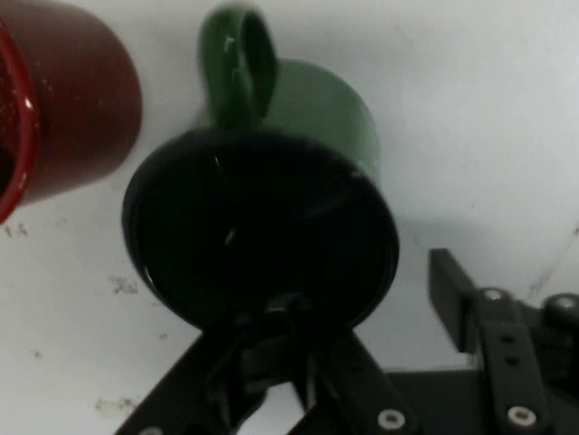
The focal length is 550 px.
Tell me which of the green mug at (x=271, y=208) and the surface at (x=80, y=336) is more distant from the lens.
the surface at (x=80, y=336)

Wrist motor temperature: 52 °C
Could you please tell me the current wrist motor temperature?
The wrist motor temperature is 52 °C.

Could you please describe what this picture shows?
A green mug with its dark opening facing the camera sits on a scuffed white surface, with part of a red mug at the left and black gripper parts along the bottom.

Figure out whether the surface at (x=50, y=127) or the surface at (x=559, y=143) is nearer the camera.
the surface at (x=50, y=127)

